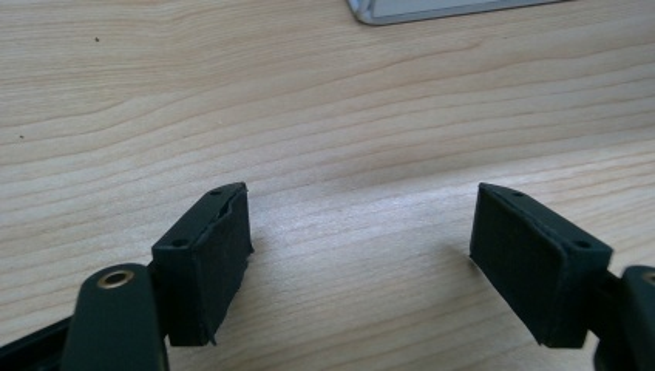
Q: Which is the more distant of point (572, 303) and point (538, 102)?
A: point (538, 102)
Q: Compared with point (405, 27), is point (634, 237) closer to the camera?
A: Yes.
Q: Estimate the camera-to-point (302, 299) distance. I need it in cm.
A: 10.0
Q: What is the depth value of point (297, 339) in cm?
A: 9.4
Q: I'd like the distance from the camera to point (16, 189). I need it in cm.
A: 11.4
